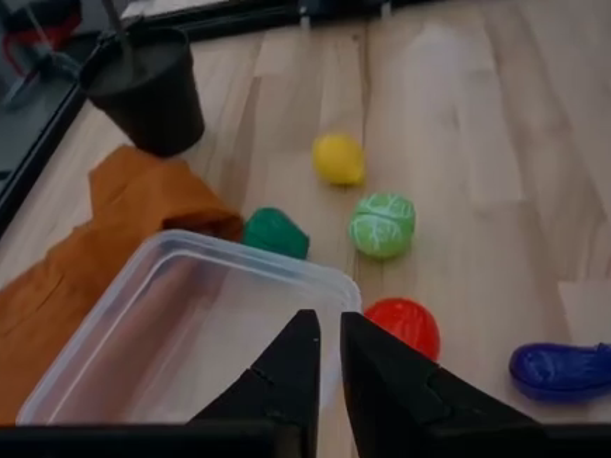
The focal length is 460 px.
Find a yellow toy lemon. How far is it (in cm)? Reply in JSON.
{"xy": [336, 148], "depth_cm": 39.6}
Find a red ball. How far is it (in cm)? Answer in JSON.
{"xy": [399, 315], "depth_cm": 28.4}
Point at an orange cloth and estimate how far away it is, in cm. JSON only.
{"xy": [2, 346], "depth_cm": 35.8}
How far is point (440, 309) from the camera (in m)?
0.33
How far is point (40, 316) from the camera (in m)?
0.38
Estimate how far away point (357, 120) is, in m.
0.47
